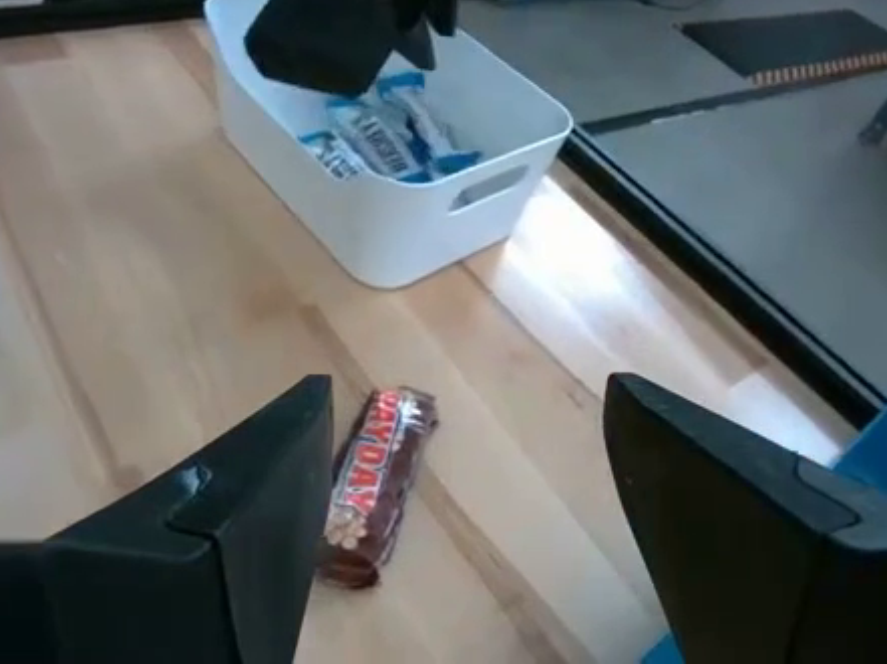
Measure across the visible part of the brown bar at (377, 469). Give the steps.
True size ≈ 8.5 cm
Edge pixels: (338, 582), (407, 386)
Apparent size = sqrt((407 - 338)^2 + (582 - 386)^2) = 208 px
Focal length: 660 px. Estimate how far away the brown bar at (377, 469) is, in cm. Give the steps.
Distance from the camera = focal length * true size / apparent size = 660 * 8.5 / 208 = 27.0 cm
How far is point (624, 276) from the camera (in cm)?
41.2
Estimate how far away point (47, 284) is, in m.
0.318
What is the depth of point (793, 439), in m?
0.351
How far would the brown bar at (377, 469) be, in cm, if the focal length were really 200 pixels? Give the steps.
Distance from the camera = focal length * true size / apparent size = 200 * 8.5 / 208 = 8.2 cm
